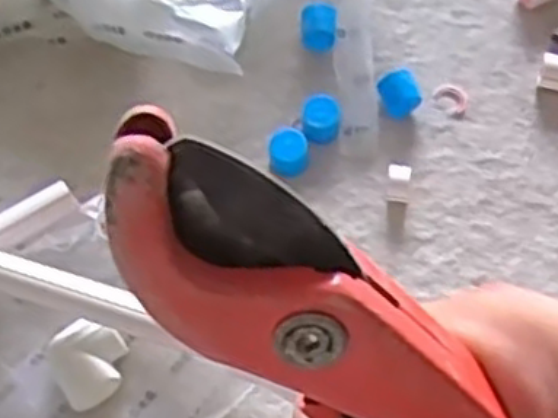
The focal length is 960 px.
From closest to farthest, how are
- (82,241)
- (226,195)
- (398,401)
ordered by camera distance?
(226,195), (398,401), (82,241)

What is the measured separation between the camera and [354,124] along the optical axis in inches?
23.23

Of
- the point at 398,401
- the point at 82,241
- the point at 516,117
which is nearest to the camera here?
the point at 398,401

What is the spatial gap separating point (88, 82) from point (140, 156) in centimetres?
43.2

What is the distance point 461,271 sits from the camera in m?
0.553

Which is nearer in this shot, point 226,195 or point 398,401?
point 226,195

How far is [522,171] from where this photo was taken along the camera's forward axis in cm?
58.0

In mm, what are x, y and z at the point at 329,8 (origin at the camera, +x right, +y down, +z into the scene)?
(32, -125, 604)

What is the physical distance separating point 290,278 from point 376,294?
0.071ft

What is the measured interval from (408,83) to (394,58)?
0.040 metres

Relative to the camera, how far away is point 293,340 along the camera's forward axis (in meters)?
0.215

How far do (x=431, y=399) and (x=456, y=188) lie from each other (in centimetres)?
35.9

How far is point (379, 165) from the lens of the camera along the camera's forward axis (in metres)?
0.579

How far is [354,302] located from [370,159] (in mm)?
376

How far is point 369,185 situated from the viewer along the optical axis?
22.64 inches

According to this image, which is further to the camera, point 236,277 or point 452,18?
point 452,18

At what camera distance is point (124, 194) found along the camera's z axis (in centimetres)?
19.3

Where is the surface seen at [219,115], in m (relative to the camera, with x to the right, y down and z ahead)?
(-0.037, -0.057, 0.596)

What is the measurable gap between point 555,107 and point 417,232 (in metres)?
0.123

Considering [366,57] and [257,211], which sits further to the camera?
[366,57]

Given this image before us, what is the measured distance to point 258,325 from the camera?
213 millimetres

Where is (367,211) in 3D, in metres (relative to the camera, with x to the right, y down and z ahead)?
(0.053, 0.002, 0.571)

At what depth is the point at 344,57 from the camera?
0.596m
